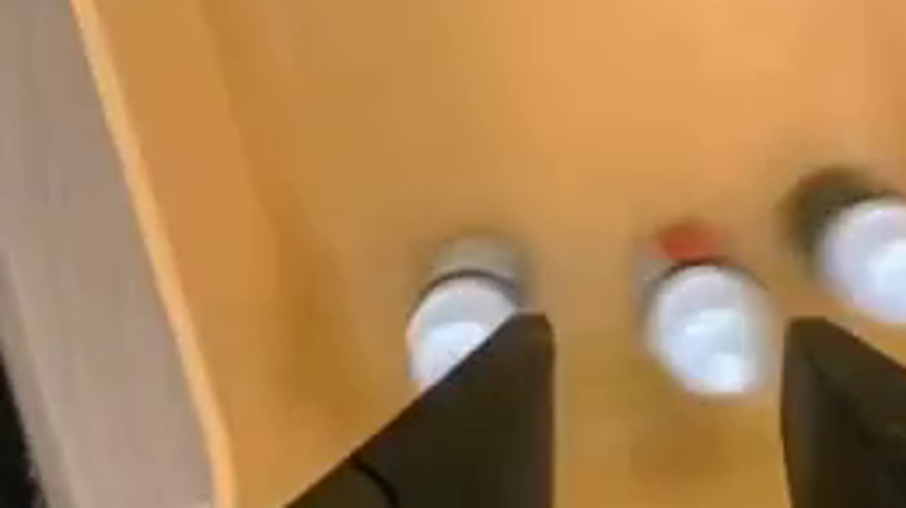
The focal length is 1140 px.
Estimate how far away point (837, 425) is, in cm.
9.3
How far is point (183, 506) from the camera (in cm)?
21.5
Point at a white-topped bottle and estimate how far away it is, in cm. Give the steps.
Location: (879, 246)
Endpoints: (850, 307), (905, 197)
Apparent size = √((905 - 850)² + (307 - 197)²) = 123 px
Real size ≈ 2.0 cm
Distance from the camera = focal length · real size / apparent size = 1140 · 2.0 / 123 = 18.5 cm
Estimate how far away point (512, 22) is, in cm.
19.6
